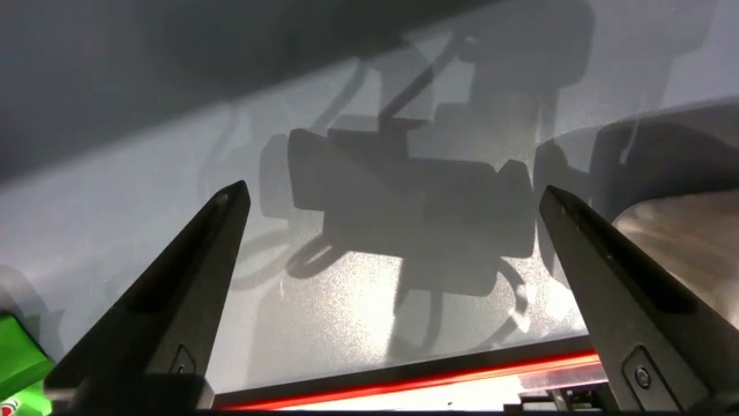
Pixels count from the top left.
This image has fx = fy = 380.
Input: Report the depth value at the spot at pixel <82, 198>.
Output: Approximately 18.5 centimetres.
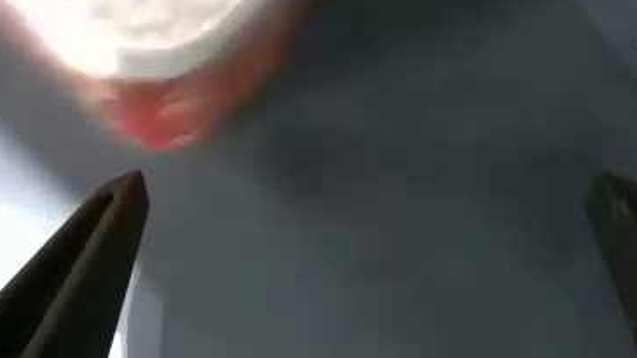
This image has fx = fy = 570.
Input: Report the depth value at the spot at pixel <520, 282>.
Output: Approximately 16.8 centimetres.
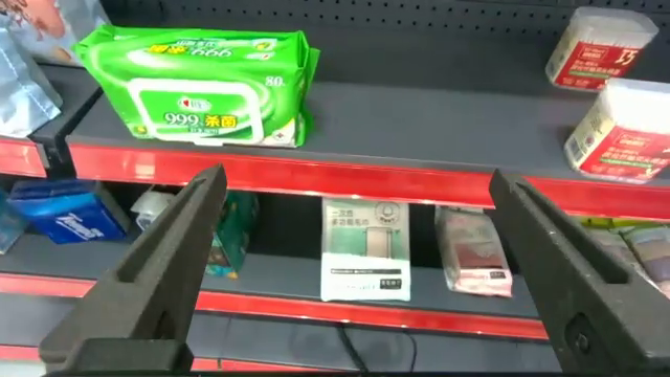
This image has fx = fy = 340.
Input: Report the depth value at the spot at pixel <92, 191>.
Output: Approximately 60.0 centimetres.
